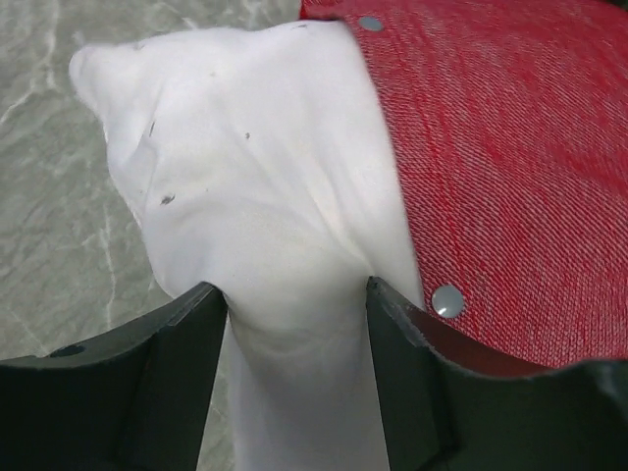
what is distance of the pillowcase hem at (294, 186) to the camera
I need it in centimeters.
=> About 15 centimeters
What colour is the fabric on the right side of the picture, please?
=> Red
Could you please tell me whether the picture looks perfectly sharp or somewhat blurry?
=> Somewhat blurry
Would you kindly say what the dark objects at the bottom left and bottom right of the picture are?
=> Gripper fingers
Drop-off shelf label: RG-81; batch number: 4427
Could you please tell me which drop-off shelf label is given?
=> RG-81
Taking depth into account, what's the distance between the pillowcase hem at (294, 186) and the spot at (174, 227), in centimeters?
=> About 5 centimeters
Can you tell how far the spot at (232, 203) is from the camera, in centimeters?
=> About 15 centimeters
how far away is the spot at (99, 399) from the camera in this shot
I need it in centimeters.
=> About 6 centimeters
